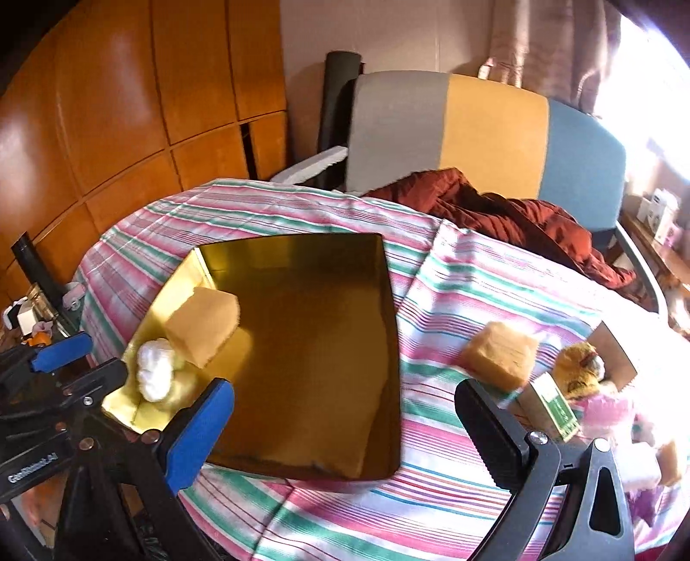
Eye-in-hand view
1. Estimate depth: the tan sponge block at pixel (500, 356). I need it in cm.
21.8
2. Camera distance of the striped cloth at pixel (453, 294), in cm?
32.4
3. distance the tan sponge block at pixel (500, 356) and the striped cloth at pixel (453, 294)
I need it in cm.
12.3
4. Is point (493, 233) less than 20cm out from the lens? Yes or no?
No.
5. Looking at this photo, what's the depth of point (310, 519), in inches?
6.0
